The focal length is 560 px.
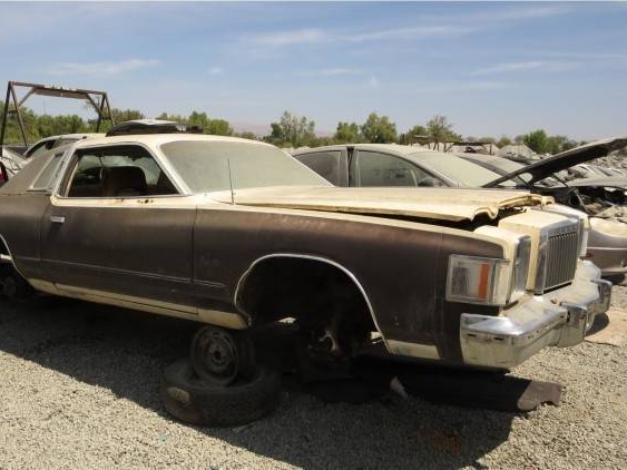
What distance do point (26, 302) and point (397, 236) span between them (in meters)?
4.19

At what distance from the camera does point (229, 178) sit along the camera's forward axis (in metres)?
3.57

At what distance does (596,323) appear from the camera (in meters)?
4.89

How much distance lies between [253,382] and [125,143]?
1909mm

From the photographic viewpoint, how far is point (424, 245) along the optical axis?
2.50m

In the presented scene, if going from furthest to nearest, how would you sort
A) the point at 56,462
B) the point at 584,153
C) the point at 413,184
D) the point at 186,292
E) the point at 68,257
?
the point at 413,184 → the point at 584,153 → the point at 68,257 → the point at 186,292 → the point at 56,462

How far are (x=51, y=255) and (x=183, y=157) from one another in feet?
3.84

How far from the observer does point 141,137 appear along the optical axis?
12.7 ft

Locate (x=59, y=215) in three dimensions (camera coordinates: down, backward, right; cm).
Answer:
(-14, -386, -177)

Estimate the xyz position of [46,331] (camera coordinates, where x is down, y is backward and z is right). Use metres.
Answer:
(0.81, -4.63, -2.24)

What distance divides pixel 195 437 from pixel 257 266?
967 mm

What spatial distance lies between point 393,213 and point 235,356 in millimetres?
1238

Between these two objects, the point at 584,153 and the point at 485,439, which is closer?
the point at 485,439

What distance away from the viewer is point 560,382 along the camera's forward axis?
12.1 ft

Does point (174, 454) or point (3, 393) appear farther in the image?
point (3, 393)

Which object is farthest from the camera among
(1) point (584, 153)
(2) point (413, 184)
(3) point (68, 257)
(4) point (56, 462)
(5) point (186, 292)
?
(2) point (413, 184)

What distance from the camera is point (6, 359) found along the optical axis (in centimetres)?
400

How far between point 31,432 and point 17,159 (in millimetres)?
4956

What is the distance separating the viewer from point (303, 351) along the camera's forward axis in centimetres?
342

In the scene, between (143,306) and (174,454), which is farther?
(143,306)

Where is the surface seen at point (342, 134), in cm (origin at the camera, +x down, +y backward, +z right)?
(-1163, -6473, 333)

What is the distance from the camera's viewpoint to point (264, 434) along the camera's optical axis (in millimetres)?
2996

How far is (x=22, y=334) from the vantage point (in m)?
4.53
